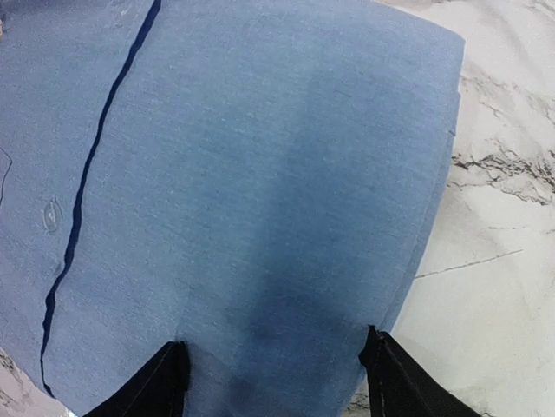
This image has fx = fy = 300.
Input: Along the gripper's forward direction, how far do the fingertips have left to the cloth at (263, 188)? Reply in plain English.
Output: The cloth at (263, 188) lies ahead of the gripper tips, along the gripper axis, by 0.040 meters.
